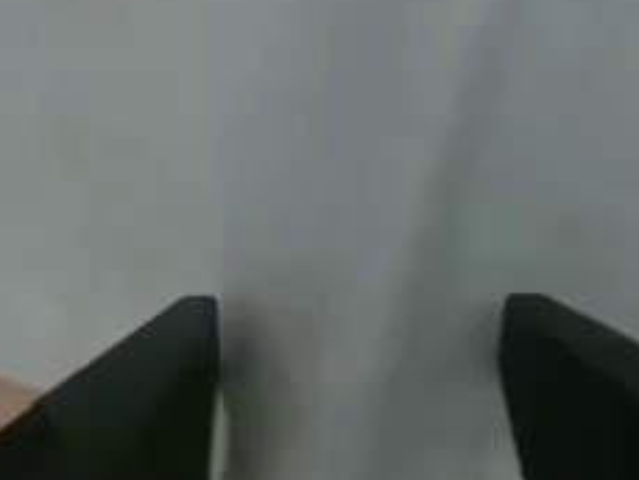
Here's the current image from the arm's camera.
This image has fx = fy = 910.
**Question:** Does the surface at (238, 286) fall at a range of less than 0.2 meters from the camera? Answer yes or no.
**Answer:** Yes.

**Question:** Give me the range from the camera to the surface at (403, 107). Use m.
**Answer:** 0.117 meters.

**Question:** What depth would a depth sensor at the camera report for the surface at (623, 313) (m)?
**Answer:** 0.120 meters.

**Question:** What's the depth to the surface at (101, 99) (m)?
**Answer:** 0.121 meters.

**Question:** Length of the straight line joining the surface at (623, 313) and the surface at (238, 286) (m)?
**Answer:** 0.051 meters.

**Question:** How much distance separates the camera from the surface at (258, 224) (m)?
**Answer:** 0.122 meters.

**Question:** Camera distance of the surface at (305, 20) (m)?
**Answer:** 0.117 meters.

